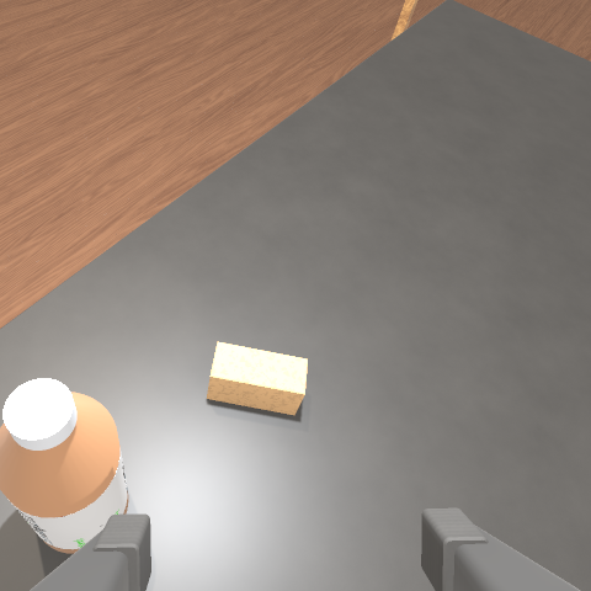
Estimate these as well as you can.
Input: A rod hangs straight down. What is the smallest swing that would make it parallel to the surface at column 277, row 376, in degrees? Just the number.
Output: 90
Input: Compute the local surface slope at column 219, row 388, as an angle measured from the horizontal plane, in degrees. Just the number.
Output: 90
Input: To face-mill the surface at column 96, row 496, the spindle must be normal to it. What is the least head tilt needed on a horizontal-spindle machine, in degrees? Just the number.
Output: 1
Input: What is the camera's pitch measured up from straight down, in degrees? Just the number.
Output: 39
